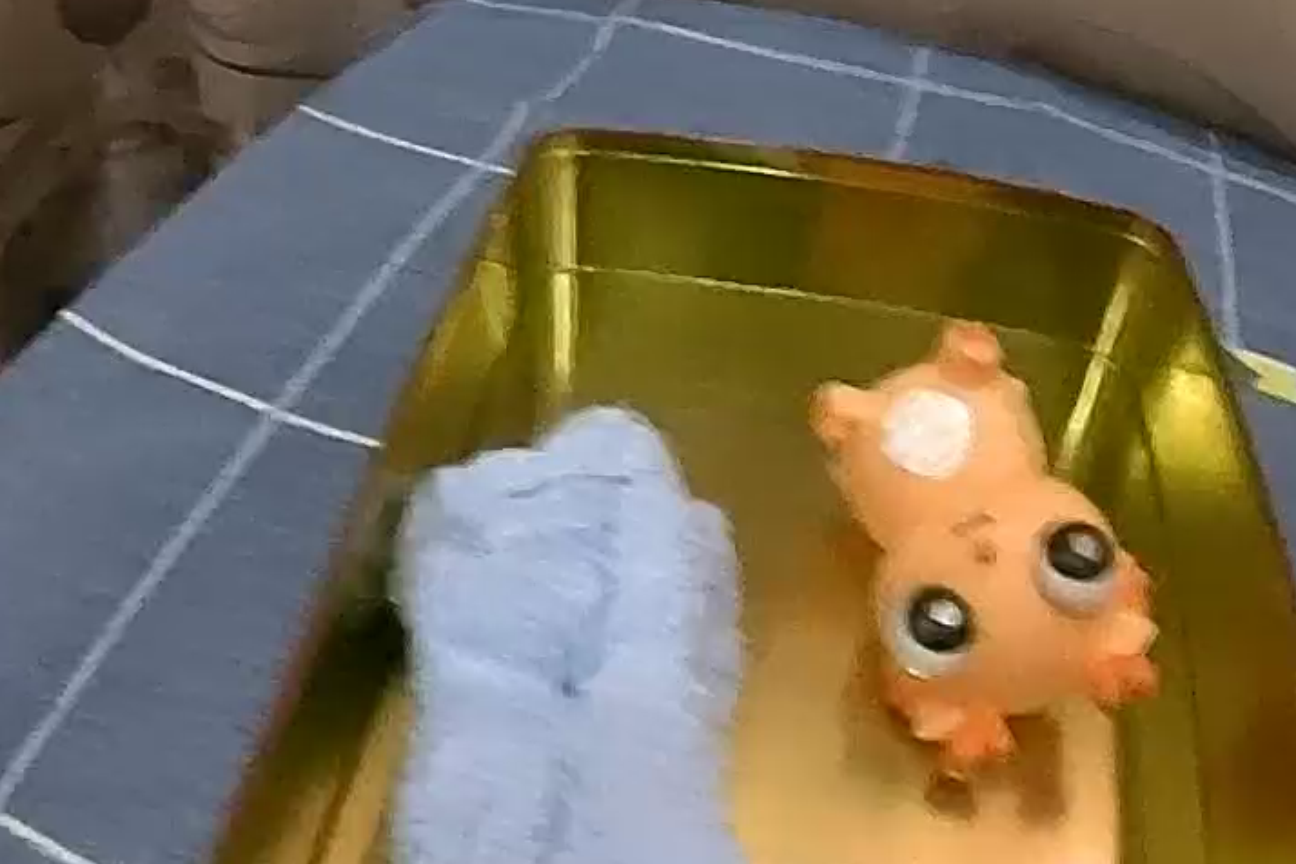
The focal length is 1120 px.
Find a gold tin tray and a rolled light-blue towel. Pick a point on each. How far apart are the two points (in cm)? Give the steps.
Gold tin tray: pixel (1138, 276), depth ~ 25.3 cm
Rolled light-blue towel: pixel (567, 734), depth ~ 18.6 cm
Difference across the image ~ 19.4 cm
Depth difference = 25.3 - 18.6 = 6.7 cm
Total distance = sqrt(difference across the image**2 + depth difference**2) = sqrt(19.4**2 + 6.7**2) = 20.5 cm
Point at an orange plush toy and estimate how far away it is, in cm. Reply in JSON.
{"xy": [997, 585], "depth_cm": 18.8}
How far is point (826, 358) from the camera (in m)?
0.286
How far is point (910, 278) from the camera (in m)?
0.287
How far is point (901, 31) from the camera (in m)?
0.398
